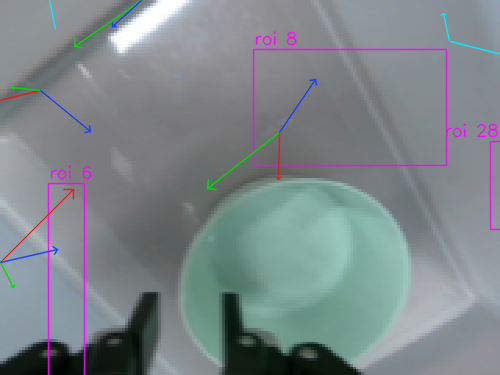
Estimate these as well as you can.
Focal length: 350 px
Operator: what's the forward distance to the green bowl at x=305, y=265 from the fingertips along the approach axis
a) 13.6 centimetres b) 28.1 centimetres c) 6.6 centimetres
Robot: c)
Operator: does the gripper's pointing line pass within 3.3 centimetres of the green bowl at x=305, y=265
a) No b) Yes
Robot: a)
